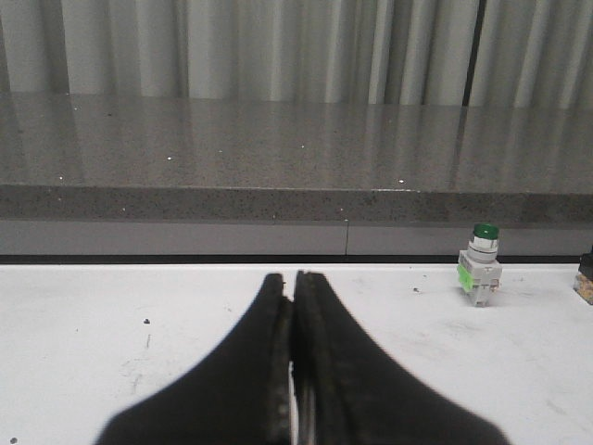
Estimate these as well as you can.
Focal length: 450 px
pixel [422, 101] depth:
116.6 centimetres
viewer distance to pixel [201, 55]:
105.6 centimetres
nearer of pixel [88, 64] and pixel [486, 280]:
pixel [486, 280]
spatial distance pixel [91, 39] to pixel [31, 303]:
76.8 centimetres
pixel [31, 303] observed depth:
45.3 centimetres
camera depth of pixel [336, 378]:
7.1 centimetres
